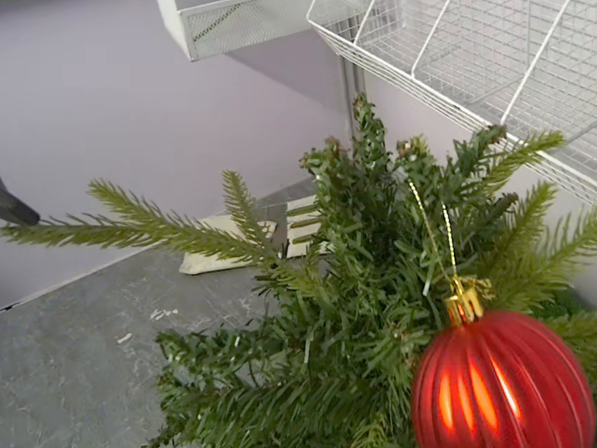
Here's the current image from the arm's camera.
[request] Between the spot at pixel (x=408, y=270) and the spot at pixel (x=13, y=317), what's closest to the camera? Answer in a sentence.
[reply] The spot at pixel (x=408, y=270) is nearer the lens.
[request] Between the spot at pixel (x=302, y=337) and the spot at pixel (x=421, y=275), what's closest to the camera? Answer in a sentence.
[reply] The spot at pixel (x=421, y=275) is nearer the lens.
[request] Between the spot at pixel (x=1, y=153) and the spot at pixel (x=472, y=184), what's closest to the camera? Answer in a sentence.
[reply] The spot at pixel (x=472, y=184) is nearer the lens.
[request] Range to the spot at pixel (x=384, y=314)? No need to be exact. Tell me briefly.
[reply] About 7 inches.
